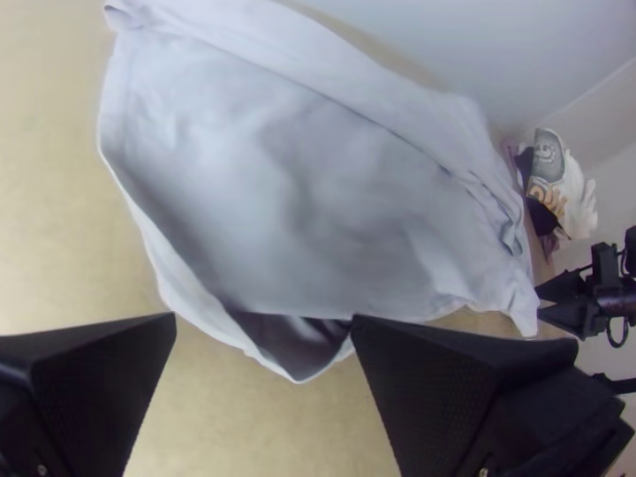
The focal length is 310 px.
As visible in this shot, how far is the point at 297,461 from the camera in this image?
14.4 centimetres

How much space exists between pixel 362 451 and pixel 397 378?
13.7 centimetres

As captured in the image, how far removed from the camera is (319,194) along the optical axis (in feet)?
0.68

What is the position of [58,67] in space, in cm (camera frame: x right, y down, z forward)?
(-17.8, -12.9, 13.3)

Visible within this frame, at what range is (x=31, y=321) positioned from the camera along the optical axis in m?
0.09

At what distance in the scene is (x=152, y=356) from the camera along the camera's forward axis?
0.08 m

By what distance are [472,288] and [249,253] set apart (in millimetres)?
213

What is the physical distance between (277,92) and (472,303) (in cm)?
26.0

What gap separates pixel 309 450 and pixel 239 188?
0.17 metres

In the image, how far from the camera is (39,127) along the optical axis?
11.8 centimetres

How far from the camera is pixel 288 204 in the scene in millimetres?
187

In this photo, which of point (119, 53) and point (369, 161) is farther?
point (369, 161)

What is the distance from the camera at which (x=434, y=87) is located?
48.6 cm

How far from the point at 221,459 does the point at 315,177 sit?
0.616 ft

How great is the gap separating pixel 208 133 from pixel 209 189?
0.147ft

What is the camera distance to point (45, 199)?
0.370ft

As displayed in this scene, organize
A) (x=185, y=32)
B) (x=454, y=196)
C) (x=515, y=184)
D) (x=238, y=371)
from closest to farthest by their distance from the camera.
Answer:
(x=238, y=371) → (x=185, y=32) → (x=454, y=196) → (x=515, y=184)

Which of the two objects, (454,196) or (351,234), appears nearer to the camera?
(351,234)

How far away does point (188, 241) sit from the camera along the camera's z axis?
0.15 m

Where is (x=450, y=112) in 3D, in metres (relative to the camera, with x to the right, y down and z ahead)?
(0.191, -0.173, 0.374)

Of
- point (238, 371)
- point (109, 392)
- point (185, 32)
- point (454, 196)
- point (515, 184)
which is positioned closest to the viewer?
point (109, 392)

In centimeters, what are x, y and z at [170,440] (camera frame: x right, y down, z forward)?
(-6.7, 10.0, 11.3)

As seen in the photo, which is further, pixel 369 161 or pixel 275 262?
pixel 369 161
